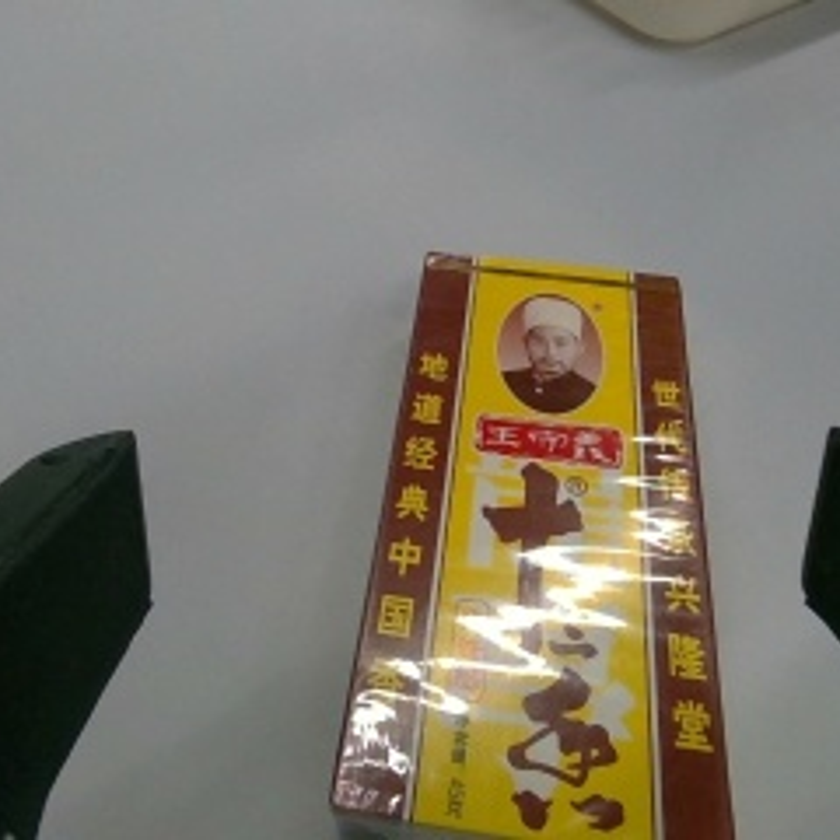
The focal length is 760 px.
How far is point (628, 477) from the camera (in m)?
0.142
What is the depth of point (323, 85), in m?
0.259
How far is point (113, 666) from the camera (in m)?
0.083
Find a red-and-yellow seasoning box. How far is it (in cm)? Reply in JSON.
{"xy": [533, 726], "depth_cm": 11.5}
